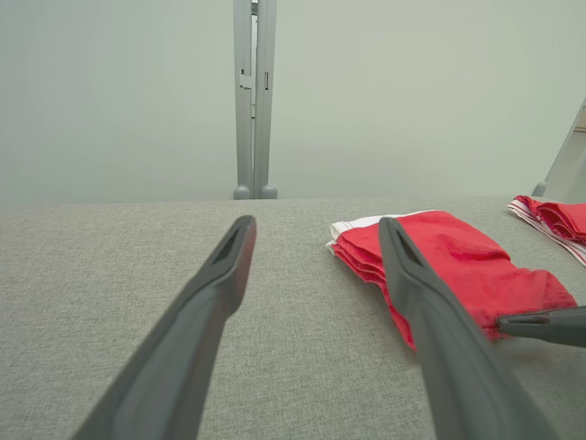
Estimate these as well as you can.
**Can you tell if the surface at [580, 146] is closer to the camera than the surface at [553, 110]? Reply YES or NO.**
NO

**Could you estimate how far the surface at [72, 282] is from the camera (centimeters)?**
26.4 centimeters

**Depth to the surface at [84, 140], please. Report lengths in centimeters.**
62.1 centimeters

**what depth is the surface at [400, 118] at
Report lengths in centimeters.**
73.3 centimeters

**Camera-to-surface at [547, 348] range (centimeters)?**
23.3 centimeters

